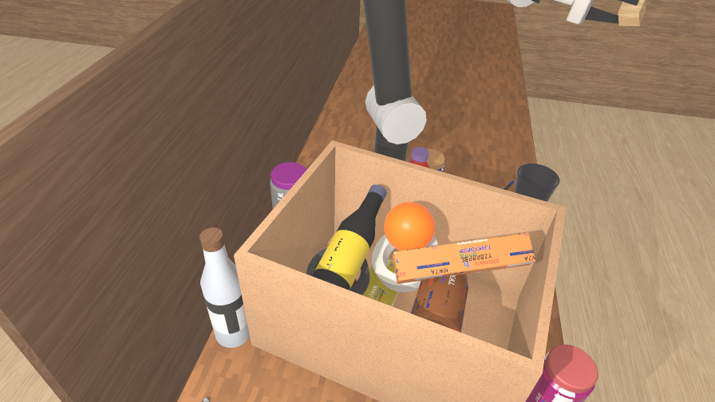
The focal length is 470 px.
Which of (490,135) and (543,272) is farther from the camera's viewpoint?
(490,135)

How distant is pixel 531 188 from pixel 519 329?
13.43 inches

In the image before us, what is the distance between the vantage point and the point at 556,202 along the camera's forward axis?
2.347 meters

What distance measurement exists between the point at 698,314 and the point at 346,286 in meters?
1.842

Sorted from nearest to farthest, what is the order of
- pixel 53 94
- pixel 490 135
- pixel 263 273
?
1. pixel 53 94
2. pixel 263 273
3. pixel 490 135

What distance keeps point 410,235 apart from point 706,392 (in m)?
1.563

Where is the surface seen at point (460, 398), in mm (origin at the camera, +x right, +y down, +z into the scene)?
(135, 257, 612)

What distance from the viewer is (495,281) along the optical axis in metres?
0.864

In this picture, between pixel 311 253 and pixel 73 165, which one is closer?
pixel 73 165

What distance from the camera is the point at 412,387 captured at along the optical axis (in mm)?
645

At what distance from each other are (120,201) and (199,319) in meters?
0.405

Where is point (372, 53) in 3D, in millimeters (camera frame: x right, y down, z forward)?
(27, -270, 862)

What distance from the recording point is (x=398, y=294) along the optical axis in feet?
2.803

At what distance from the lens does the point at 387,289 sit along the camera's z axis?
2.583ft

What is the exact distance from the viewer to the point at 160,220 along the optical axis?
753mm

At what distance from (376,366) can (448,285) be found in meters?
0.150

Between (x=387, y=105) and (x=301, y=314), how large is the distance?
1.501ft

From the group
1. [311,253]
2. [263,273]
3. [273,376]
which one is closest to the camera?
[263,273]

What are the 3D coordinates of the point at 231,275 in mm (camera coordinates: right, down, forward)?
(-180, 107, 674)

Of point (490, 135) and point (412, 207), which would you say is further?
point (490, 135)

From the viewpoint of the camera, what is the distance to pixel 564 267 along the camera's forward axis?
202.5 centimetres

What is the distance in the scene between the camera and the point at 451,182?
2.517 feet

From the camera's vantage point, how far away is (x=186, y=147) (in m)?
0.797
